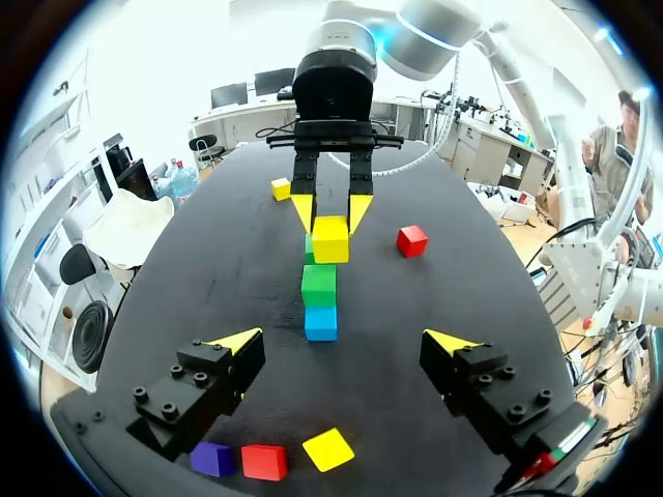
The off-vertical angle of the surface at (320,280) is 89 degrees.
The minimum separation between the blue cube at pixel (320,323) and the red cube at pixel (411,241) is 5.3 inches.
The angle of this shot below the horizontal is 45 degrees.
